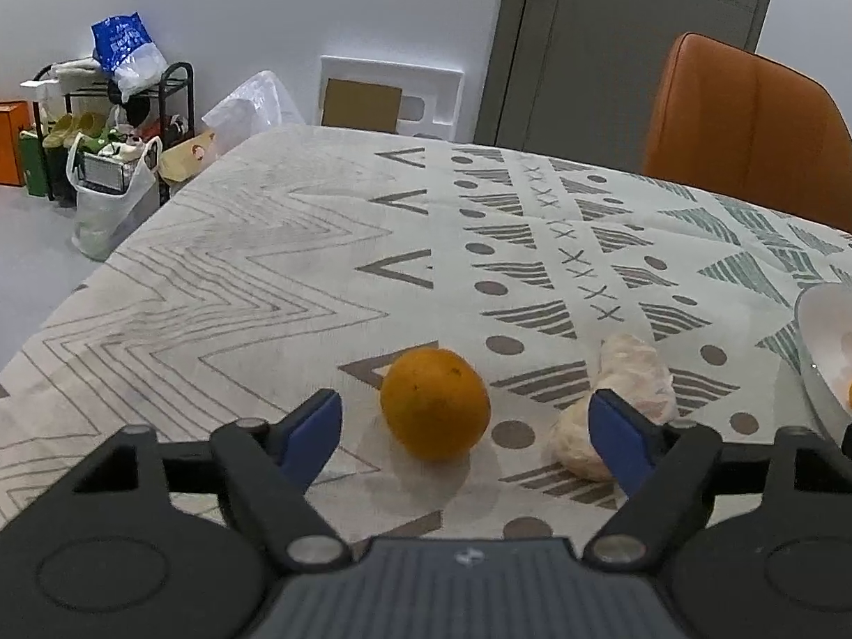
<question>Would the shoe rack located at (118,123) get closer to the centre if the camera's view shifted left?
A: no
B: yes</question>
<answer>B</answer>
<question>Would lifting the plate located at (822,340) straight up in the picture leave it on the left side of the image?
A: no
B: yes</question>
<answer>A</answer>
<question>If a hook dragged the plate located at (822,340) horizontally until it reached the nearer side edge of the picture, would it move left or right?
A: right
B: left</question>
<answer>A</answer>
